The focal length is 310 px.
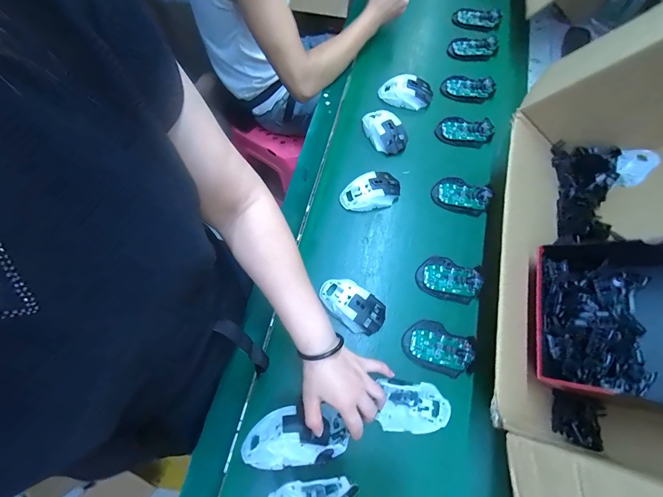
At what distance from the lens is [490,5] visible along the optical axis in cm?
79.5

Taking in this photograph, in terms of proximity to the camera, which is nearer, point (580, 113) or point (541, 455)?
point (541, 455)

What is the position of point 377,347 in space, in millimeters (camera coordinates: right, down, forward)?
(77, 166, 520)

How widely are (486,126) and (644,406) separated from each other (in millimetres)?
531

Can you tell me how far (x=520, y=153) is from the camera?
1.857 ft

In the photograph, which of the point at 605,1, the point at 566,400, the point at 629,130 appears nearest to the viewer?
the point at 566,400

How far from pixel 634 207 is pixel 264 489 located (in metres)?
0.87

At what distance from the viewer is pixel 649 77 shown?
0.44 meters

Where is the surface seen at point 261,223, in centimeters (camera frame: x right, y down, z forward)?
(-7.9, -2.8, 34.8)

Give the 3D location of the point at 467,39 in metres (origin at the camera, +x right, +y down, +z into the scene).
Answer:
(0.333, -0.511, 0.759)

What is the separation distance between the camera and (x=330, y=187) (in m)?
0.62

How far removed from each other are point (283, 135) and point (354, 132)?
0.40 meters

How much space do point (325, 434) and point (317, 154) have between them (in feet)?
1.67

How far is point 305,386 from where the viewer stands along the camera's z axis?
15.79 inches

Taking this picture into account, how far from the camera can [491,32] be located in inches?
30.18

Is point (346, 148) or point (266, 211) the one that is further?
point (346, 148)

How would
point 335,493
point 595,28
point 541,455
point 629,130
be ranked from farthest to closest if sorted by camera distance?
point 595,28
point 629,130
point 335,493
point 541,455

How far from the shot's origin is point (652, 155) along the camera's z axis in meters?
0.53

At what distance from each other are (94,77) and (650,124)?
746 mm

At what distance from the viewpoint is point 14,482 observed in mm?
174

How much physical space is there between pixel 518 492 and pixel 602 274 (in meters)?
0.29

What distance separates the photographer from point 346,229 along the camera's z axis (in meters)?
0.59

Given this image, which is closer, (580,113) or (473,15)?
(580,113)
